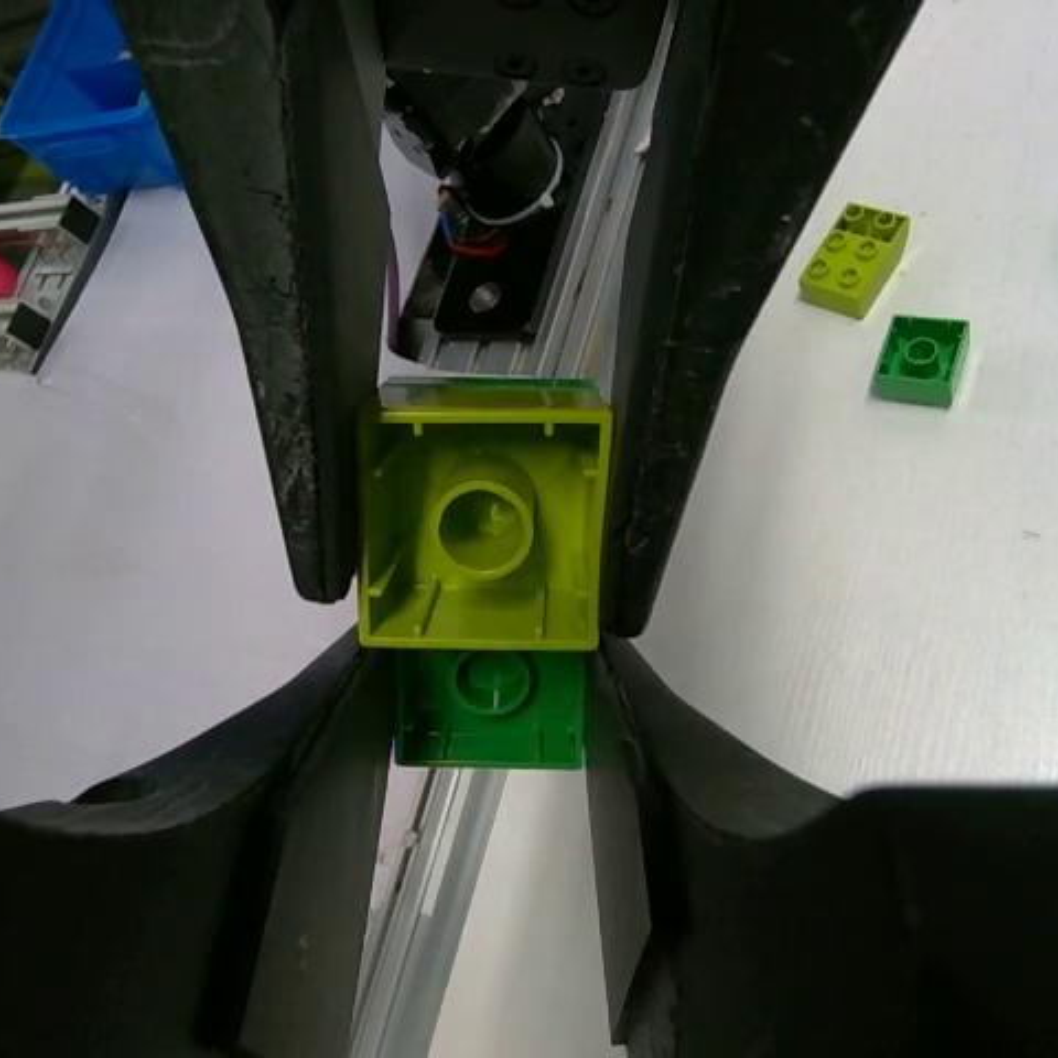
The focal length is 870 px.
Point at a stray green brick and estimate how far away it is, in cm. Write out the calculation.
Location: (849, 270)
Opposite edges: (825, 308), (885, 213)
Apparent size = sqrt((885 - 825)**2 + (308 - 213)**2) = 112 px
Actual size ~ 5.1 cm
Distance from the camera = focal length * actual size / apparent size = 870 * 5.1 / 112 = 39.6 cm
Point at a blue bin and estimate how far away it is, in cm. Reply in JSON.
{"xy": [95, 137], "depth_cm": 69.6}
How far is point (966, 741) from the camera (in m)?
0.332
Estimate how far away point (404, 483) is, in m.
0.116
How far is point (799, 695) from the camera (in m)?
0.366
